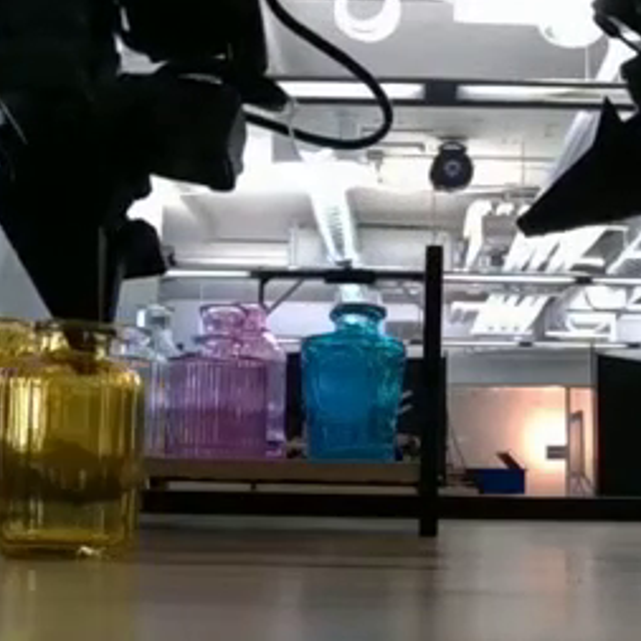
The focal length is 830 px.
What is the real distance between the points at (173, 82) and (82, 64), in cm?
7.7
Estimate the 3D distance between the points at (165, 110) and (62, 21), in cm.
6.6
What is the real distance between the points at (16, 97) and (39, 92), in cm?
0.9
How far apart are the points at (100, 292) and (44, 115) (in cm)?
7.6
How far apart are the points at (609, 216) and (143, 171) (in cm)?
23.7
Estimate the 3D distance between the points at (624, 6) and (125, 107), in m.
0.237
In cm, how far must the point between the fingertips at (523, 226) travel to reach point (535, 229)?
1.0
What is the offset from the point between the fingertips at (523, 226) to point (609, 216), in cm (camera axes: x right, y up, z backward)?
3.9, -0.1, 2.9
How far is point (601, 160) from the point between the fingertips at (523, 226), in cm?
5.4
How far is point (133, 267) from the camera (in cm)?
47.6
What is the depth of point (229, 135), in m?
0.387
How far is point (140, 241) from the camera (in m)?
0.409
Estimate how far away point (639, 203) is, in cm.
40.6
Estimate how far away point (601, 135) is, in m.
0.404
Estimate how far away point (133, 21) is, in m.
0.411
